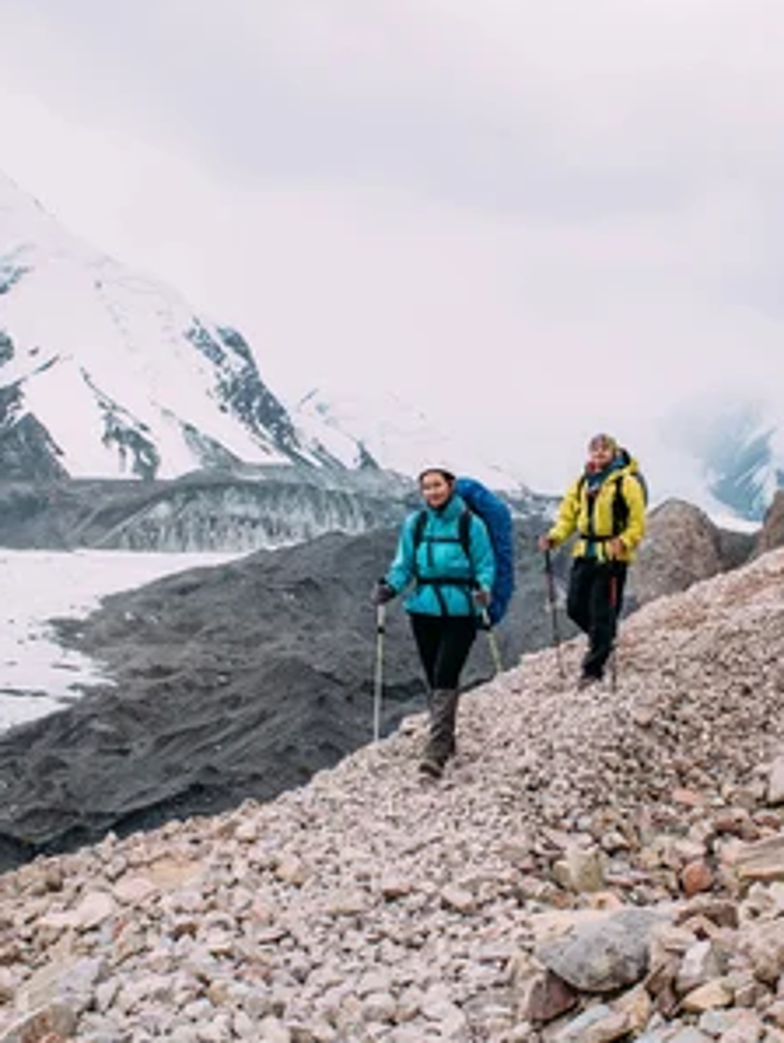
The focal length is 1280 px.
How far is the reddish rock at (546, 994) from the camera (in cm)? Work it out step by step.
Endpoints: (521, 997), (578, 997)
Actual span ≈ 26.6 cm
Span in the image = 578 - 521 = 57 px
Distance = focal length × actual span / span in the image = 1280 × 26.6 / 57 = 597.3 cm
